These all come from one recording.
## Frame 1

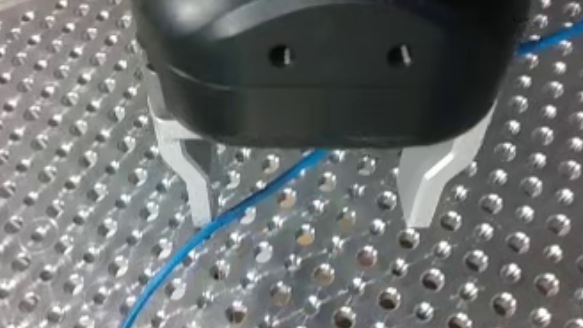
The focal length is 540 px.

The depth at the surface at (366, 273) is 0.228 m.
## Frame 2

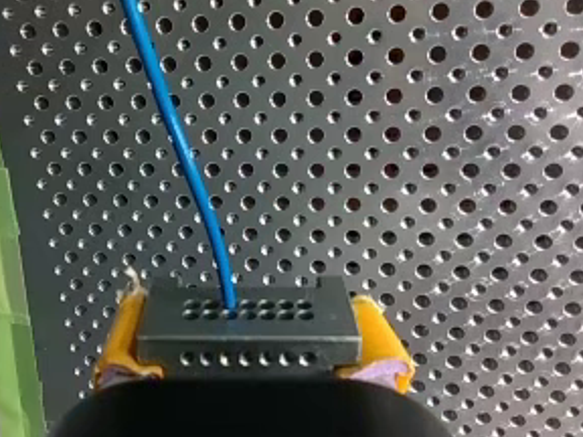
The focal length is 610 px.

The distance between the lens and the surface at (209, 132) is 0.346 m.
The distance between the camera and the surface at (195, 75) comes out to 0.331 m.
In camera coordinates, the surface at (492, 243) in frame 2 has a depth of 0.347 m.
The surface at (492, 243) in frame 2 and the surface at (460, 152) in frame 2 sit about 0.056 m from each other.
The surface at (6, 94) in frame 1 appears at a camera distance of 0.285 m.
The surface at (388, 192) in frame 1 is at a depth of 0.246 m.
